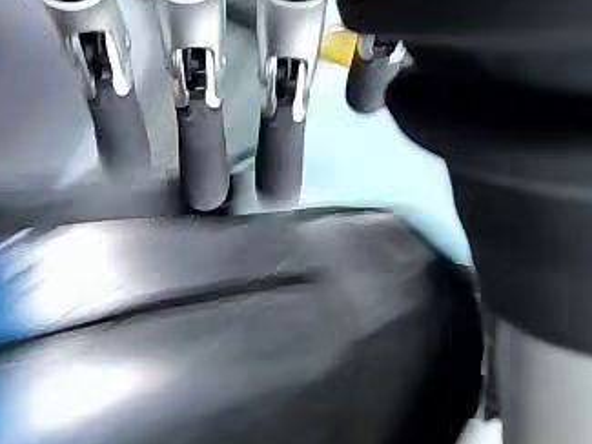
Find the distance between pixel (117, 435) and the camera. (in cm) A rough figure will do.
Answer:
16cm
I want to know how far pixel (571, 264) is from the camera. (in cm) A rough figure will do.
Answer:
7cm
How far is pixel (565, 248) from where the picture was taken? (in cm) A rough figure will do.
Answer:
7cm
